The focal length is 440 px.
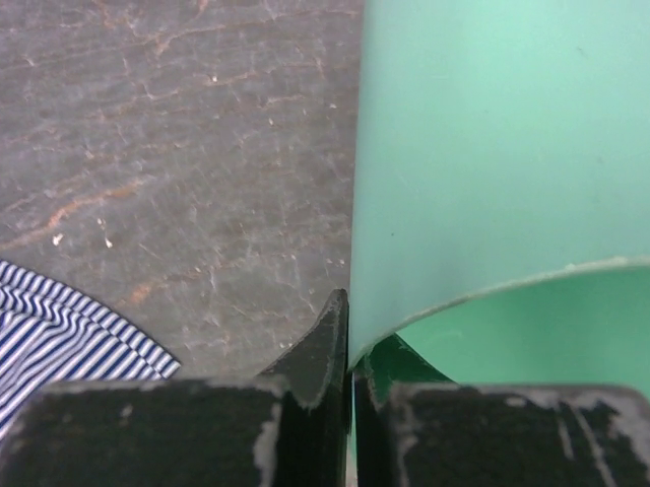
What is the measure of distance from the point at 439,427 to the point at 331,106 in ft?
1.34

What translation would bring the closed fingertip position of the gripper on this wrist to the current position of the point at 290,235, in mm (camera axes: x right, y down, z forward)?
(-37, -26, 224)

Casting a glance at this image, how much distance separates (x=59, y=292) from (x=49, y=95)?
0.701 feet

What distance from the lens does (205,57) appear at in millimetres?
452

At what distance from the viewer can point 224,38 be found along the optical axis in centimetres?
45.8

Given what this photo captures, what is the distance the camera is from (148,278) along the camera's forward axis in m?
0.38

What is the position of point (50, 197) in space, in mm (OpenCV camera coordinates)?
(-248, -42, 414)

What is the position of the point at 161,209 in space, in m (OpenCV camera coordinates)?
(-0.142, -0.030, 0.396)

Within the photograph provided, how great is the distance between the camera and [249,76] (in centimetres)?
43.7

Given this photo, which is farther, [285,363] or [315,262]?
[315,262]

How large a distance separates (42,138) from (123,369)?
0.814 ft

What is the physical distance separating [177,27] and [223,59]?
0.07 metres

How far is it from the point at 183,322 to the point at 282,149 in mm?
172

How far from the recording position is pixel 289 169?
39.5 centimetres

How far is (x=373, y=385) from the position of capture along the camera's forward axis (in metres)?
0.07

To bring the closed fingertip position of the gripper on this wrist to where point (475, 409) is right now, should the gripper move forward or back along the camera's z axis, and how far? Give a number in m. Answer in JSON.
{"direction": "back", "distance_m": 0.118}

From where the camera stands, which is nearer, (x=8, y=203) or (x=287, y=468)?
(x=287, y=468)

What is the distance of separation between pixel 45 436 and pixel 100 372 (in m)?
0.35

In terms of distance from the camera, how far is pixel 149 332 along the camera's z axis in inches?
14.12

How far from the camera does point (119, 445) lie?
0.03 m

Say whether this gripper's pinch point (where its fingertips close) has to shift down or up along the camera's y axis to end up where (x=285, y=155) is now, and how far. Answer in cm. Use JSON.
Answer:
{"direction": "up", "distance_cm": 9.8}

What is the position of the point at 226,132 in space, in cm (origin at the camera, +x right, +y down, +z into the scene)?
(-9.0, -10.4, 41.6)

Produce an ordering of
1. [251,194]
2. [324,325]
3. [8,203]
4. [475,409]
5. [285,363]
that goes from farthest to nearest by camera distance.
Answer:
[8,203] → [251,194] → [324,325] → [285,363] → [475,409]

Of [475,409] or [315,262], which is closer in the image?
[475,409]

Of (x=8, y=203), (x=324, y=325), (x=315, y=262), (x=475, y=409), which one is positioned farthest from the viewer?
(x=8, y=203)

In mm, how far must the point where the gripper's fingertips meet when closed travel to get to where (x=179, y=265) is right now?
262

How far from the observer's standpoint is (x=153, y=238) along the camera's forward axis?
1.269ft
